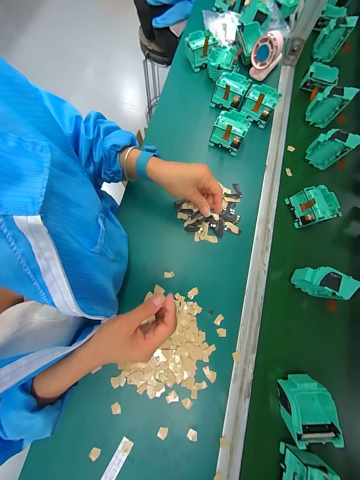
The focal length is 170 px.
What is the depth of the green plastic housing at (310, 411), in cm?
28.7
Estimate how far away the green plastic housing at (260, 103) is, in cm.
42.0
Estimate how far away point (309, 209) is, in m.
0.351
